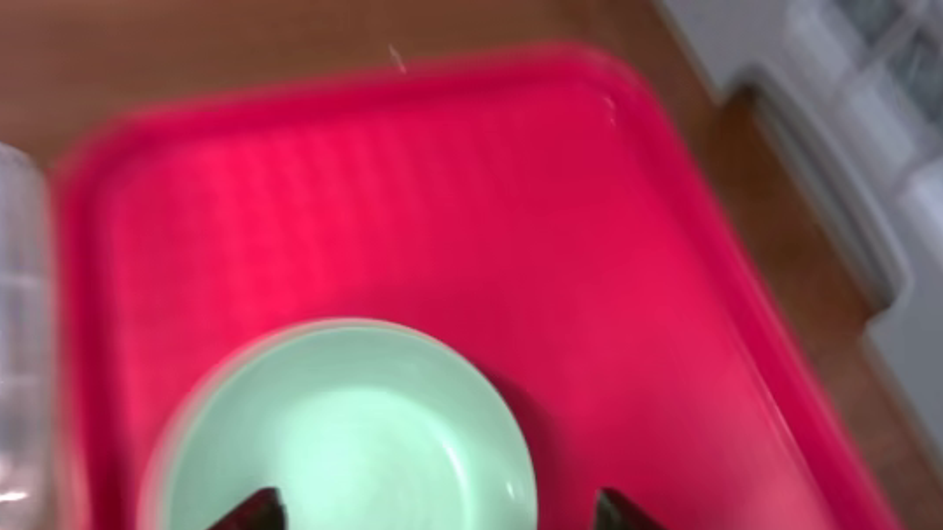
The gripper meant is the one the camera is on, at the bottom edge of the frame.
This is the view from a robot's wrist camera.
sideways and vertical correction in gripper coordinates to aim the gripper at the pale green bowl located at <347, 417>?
left by 3.9 cm / down by 6.5 cm
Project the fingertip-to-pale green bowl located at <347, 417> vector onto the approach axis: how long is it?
approximately 11.6 cm
